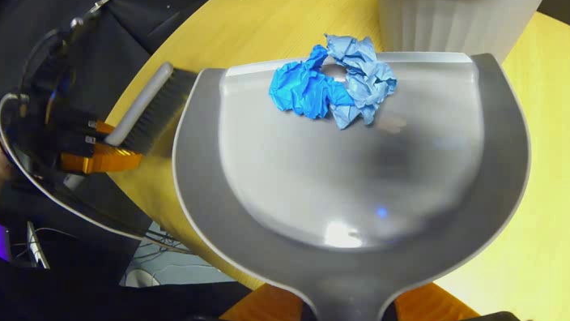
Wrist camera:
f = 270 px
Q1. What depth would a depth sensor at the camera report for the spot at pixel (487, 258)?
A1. 0.147 m

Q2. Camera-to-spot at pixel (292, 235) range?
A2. 0.145 m

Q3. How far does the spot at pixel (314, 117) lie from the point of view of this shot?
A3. 0.161 m

